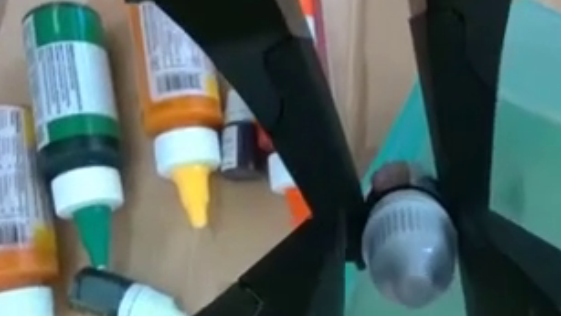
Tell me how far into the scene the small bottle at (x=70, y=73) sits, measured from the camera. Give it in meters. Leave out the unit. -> 0.260
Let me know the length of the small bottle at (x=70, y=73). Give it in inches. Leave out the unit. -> 4.7
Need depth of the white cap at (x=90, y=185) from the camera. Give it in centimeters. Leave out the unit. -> 24.8
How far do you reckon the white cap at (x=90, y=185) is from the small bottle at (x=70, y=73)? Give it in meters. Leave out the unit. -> 0.051
